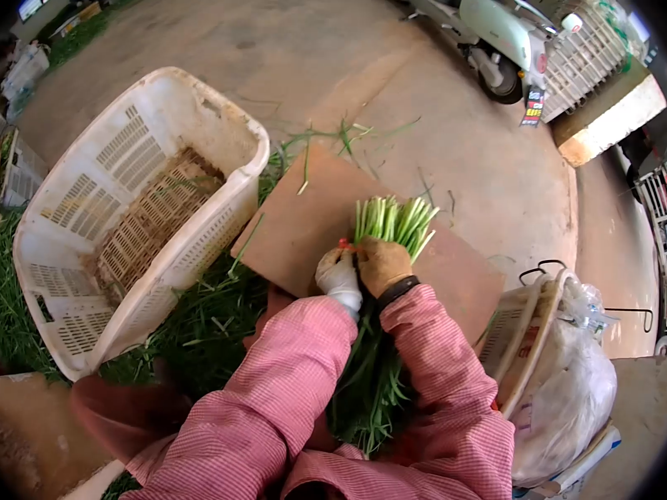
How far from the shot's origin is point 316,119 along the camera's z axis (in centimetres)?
89.6

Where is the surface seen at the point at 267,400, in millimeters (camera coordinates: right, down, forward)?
(-69, 161, 233)

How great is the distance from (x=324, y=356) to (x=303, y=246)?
0.780 ft

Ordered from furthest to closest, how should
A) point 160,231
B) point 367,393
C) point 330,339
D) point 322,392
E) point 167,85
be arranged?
point 160,231
point 167,85
point 367,393
point 330,339
point 322,392

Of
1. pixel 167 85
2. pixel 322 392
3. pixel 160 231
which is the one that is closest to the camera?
pixel 322 392

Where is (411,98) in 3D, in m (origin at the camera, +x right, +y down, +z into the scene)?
(0.375, -0.715, 1.015)

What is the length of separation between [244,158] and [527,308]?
2.658 ft

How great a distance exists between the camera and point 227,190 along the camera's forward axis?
0.406 meters

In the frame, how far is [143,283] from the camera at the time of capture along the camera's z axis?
346 millimetres

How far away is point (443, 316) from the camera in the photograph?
297 mm

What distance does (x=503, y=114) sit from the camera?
1.245 metres

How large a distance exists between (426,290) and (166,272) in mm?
465

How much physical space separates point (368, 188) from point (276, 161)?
16.03 inches

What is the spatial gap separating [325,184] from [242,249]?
208 millimetres

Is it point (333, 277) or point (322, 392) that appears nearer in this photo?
point (322, 392)

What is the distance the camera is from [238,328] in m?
0.597

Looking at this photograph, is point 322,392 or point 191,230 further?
point 191,230

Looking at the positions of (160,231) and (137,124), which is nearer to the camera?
(137,124)

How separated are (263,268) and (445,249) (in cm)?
38.4

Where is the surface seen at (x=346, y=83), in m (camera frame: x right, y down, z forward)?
(0.064, -0.736, 0.957)

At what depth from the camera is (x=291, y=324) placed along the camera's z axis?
0.312 m

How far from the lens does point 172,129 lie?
2.057ft

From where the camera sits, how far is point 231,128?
1.601ft
